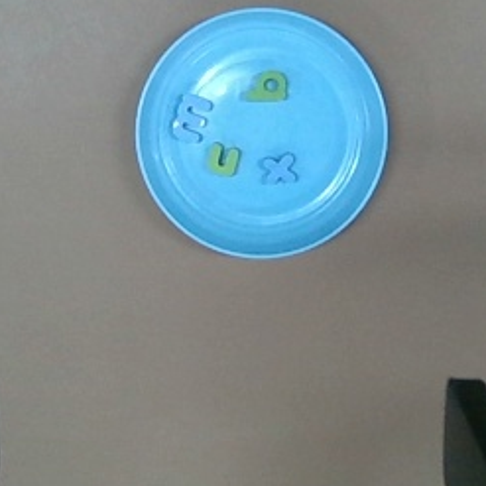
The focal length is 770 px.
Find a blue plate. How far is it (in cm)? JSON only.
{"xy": [258, 124], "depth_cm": 62.4}
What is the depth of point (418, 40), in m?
0.63
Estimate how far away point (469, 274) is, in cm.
64.3
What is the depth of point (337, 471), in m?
0.66
